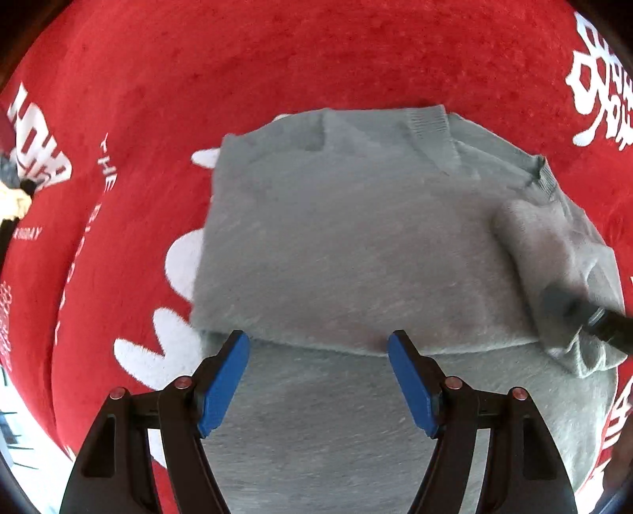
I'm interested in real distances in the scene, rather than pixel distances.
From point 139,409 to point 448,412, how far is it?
9.9 cm

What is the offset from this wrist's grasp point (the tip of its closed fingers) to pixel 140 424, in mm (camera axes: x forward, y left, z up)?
(-77, 61, -19)

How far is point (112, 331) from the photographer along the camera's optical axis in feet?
0.531

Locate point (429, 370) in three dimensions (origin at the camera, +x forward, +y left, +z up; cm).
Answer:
(7.5, -4.0, -3.6)

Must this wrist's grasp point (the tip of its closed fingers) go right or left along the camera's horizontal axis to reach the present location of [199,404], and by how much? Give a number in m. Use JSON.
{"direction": "left", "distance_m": 0.036}

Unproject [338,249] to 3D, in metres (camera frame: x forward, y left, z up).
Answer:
(0.150, -0.013, 0.012)

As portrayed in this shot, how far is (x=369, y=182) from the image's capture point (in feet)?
0.553

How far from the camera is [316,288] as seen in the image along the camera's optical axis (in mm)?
140

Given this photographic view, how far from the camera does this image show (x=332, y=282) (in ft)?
0.462

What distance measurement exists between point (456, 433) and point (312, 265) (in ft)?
0.385

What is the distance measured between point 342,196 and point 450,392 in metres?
0.140

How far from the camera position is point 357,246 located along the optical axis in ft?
0.492

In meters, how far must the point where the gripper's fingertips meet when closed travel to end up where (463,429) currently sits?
0.094

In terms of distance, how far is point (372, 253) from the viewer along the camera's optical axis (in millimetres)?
147

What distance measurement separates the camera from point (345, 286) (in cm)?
13.9

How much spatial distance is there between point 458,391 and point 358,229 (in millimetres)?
115

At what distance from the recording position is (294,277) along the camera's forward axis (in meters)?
0.143

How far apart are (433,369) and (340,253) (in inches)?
3.56

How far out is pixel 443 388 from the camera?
64 mm

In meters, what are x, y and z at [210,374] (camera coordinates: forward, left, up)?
(0.073, 0.037, -0.037)

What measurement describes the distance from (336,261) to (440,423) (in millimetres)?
108
